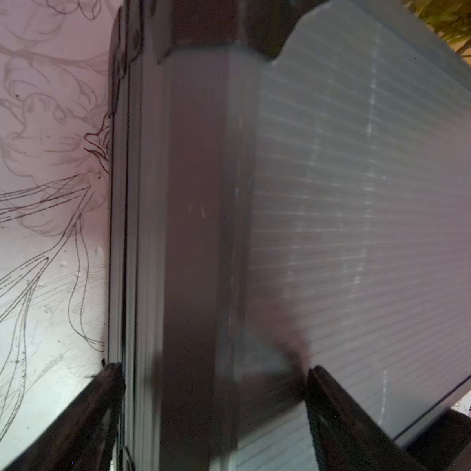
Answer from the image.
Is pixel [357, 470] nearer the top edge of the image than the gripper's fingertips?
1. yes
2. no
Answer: 2
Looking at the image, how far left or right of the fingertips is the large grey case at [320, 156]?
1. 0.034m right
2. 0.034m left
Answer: 1
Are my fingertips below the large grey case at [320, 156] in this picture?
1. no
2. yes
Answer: 2
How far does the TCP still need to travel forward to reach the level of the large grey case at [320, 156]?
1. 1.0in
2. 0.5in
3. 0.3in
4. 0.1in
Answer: 1
